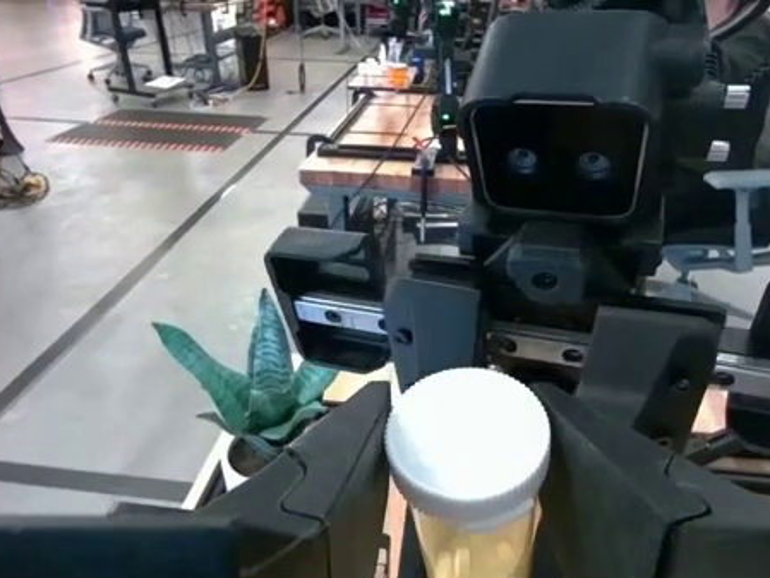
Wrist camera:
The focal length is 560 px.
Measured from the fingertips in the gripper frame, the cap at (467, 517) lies 0.003 m left, 0.003 m down and 0.027 m back.
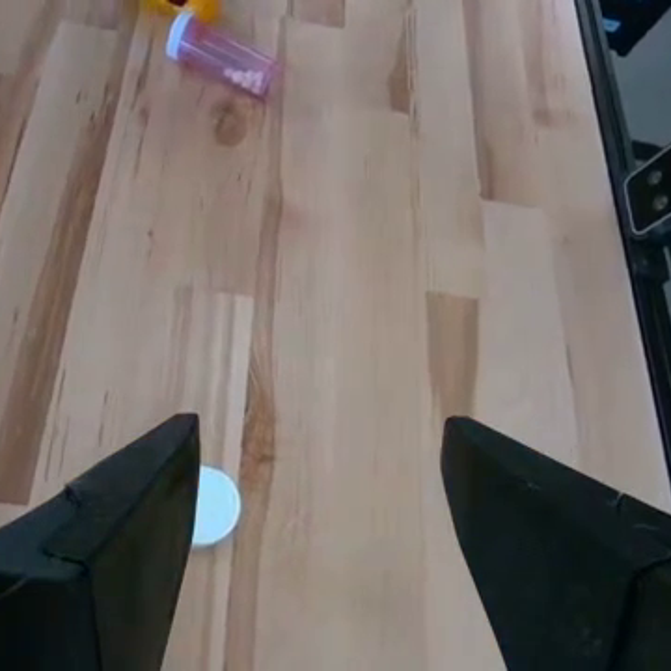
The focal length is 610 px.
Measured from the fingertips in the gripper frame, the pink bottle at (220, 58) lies 0.046 m left, 0.091 m up and 0.303 m forward.
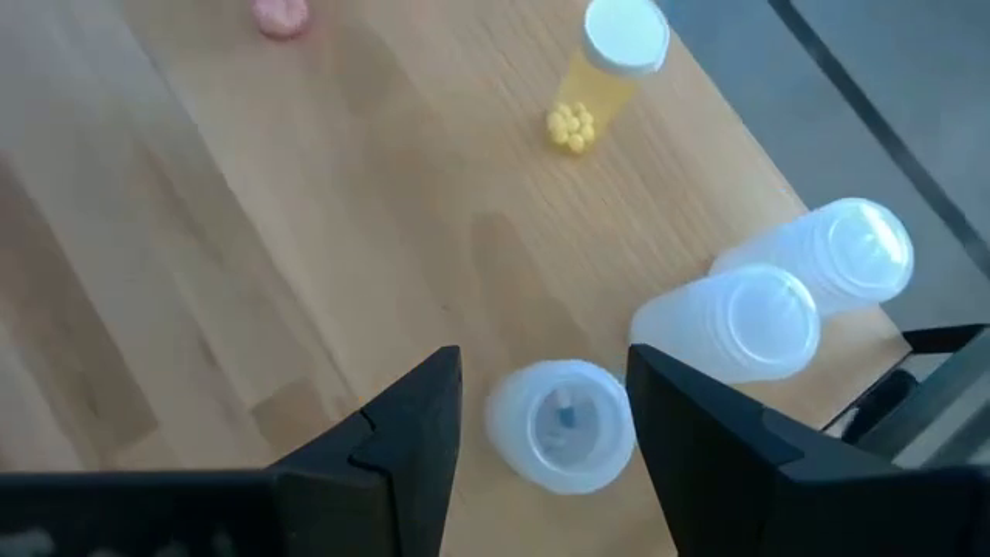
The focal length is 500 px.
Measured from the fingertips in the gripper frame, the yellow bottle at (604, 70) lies 0.019 m right, 0.061 m up and 0.065 m forward.
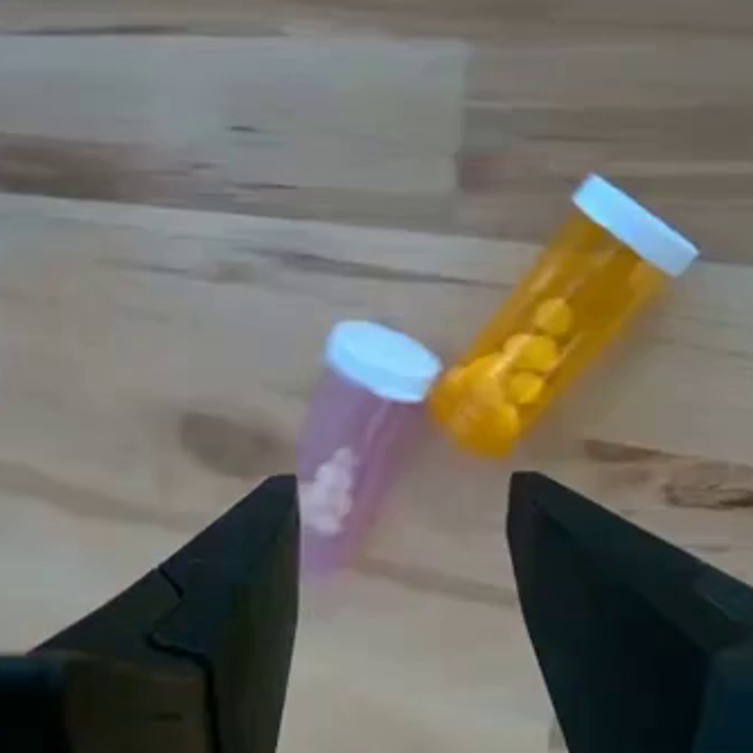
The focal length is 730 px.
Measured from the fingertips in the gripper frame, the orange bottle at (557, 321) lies 0.036 m right, 0.010 m up and 0.060 m forward.
